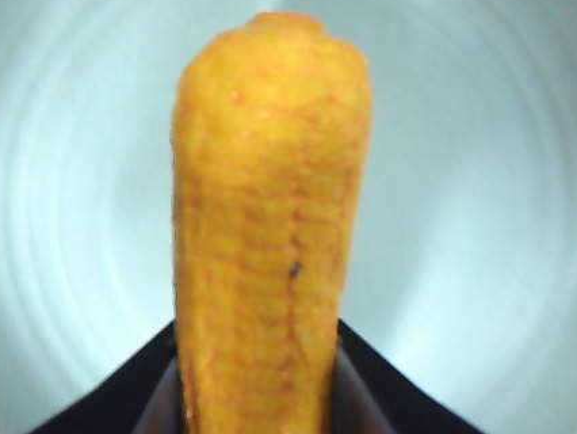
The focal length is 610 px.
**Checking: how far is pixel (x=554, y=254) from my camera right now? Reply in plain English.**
Looks like 0.19m.

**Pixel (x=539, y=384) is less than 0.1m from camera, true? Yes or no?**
No.

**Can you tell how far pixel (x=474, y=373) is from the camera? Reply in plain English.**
About 0.20m.

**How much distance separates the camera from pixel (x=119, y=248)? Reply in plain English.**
Somewhere near 0.18m.

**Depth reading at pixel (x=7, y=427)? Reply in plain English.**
The camera is 0.17m from pixel (x=7, y=427).

